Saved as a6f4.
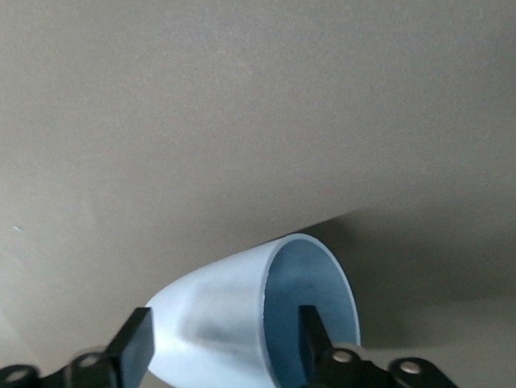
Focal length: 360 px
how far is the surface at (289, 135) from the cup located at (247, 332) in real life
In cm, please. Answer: The distance is about 9.1 centimetres.
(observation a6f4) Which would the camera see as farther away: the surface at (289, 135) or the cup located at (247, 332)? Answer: The surface at (289, 135), by depth.
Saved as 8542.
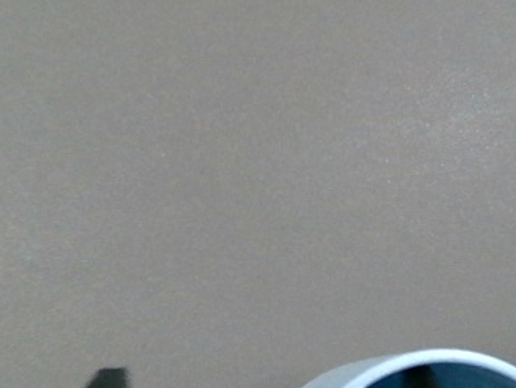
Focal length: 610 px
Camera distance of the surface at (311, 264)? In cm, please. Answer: 24.4 centimetres from the camera.
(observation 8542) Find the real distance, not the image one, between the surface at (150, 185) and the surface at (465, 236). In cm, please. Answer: Somewhere around 13.3 centimetres.
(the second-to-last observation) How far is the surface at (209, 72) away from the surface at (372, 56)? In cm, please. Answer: Straight line: 7.7 centimetres.
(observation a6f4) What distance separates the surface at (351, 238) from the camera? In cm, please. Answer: Estimated at 17.9 centimetres.
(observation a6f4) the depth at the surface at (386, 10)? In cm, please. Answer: That's 13.8 centimetres.
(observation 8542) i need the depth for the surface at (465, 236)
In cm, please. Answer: About 25.4 centimetres.
